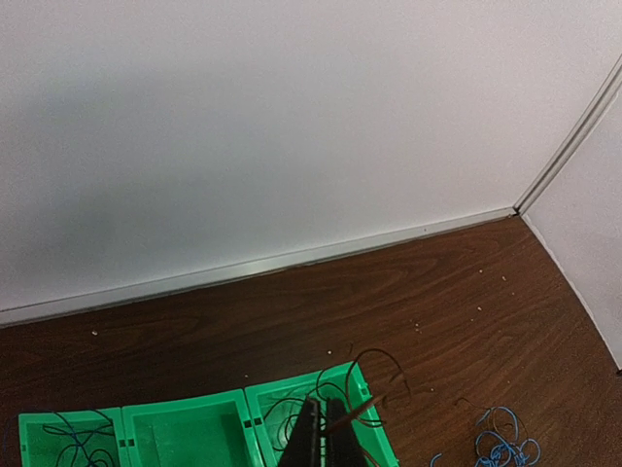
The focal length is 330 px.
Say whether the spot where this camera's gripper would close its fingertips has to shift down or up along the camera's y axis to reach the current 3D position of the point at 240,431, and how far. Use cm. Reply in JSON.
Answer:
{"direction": "down", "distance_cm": 15.8}

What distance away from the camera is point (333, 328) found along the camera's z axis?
43.2cm

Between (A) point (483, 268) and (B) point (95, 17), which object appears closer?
(B) point (95, 17)

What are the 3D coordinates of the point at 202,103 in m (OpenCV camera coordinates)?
(-0.104, -0.124, 0.261)

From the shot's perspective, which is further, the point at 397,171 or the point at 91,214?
the point at 397,171

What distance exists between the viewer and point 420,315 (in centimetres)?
47.5

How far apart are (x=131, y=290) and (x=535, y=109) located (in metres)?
0.708

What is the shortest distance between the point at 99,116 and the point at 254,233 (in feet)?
0.845

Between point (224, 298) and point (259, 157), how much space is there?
19.6 centimetres

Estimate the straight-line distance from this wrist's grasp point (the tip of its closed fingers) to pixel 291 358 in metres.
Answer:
0.315

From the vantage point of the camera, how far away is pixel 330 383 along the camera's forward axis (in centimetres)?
32.0

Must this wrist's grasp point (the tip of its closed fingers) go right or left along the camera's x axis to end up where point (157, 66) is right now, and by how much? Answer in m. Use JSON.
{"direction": "left", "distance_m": 0.130}

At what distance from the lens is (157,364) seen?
34.5 centimetres

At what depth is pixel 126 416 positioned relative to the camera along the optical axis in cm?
23.3

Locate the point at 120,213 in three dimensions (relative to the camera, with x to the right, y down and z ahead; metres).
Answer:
(-0.218, -0.033, 0.311)

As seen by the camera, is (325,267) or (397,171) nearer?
(397,171)

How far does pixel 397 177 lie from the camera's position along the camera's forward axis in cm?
46.6

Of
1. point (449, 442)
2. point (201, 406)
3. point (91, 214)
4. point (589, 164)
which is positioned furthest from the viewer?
point (589, 164)

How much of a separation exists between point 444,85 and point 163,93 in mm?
314

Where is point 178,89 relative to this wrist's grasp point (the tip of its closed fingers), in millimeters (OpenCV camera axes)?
(-121, -183, 146)

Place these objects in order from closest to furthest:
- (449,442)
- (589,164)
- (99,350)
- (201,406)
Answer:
(201,406)
(99,350)
(449,442)
(589,164)

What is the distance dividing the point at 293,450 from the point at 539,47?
0.538 metres

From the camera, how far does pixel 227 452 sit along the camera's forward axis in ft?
0.991

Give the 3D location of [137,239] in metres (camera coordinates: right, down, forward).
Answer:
(-0.219, -0.004, 0.354)

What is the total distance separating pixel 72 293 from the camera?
14.42 inches

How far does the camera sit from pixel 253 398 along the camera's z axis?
0.279 meters

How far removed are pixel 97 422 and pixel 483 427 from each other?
0.479 meters
